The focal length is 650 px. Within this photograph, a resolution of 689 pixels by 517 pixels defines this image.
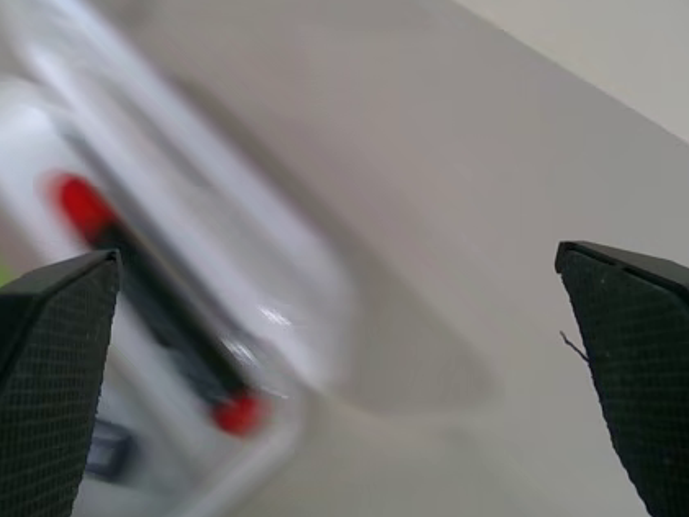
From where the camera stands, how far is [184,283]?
0.806ft

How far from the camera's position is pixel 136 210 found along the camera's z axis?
26.7 centimetres

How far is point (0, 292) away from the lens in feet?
0.24

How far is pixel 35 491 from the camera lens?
68 millimetres

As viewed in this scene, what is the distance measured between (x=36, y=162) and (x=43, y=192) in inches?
0.67

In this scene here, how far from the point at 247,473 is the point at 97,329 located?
141mm

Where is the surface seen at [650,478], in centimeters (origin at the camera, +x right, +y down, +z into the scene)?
(3.7, 2.7, 8.3)

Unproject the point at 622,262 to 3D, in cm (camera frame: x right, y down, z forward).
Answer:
(3.7, 0.0, 9.0)

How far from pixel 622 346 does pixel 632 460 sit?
14 millimetres

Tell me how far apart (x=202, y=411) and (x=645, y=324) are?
0.571 feet

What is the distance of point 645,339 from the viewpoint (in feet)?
0.27

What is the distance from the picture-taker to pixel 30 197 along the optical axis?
269mm

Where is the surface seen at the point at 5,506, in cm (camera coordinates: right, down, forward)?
(-3.3, 2.4, 6.2)

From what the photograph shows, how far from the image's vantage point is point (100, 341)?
0.09 meters

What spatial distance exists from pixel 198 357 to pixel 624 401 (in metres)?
0.16

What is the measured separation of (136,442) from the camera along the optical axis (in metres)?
0.23

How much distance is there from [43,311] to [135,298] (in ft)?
0.55

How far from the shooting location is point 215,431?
226 mm

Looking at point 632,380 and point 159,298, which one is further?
point 159,298
